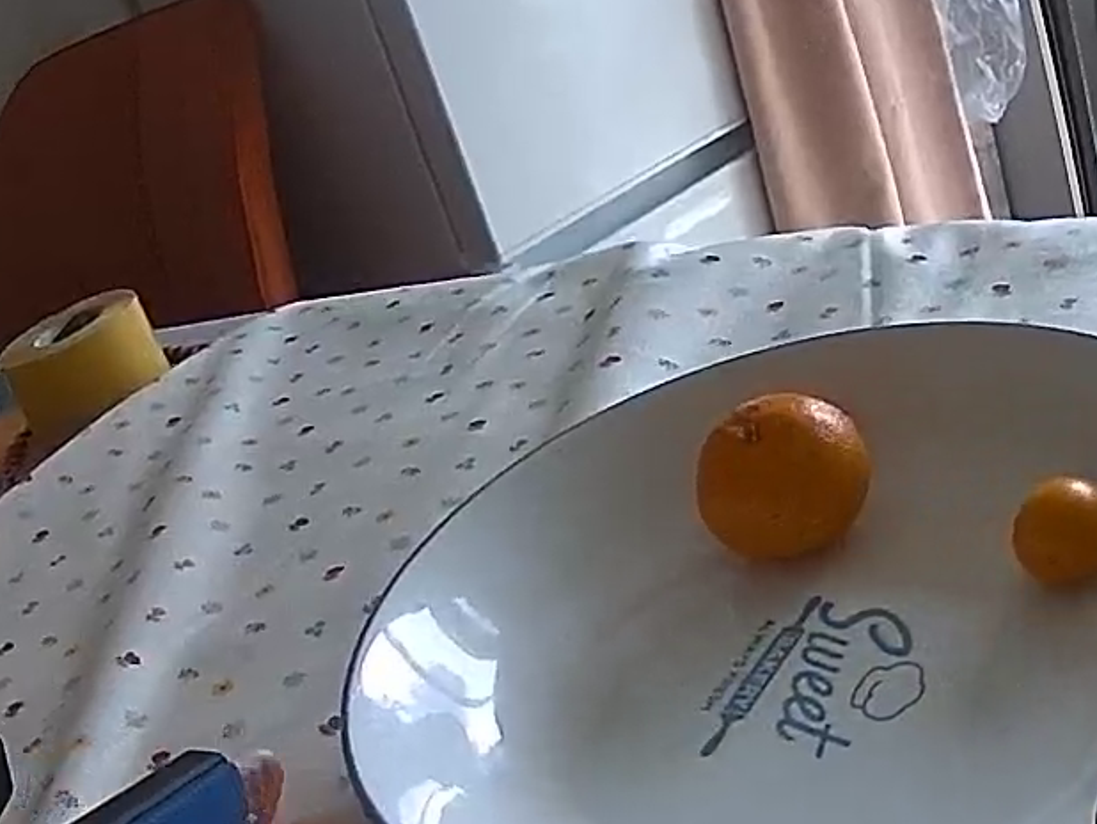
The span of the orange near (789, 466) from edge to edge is 43 mm.
